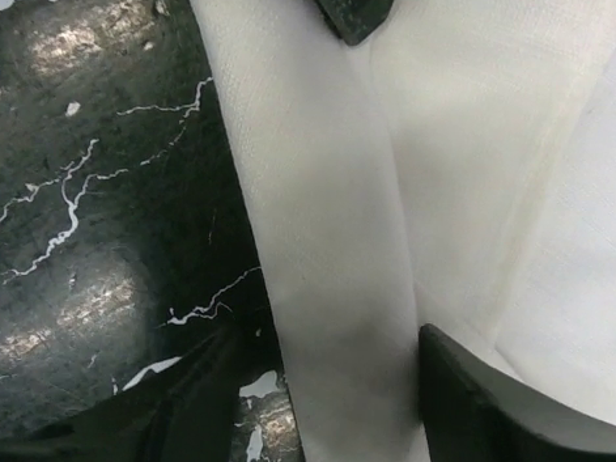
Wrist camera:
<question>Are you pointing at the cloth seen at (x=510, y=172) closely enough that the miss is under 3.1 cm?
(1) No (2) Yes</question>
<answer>1</answer>
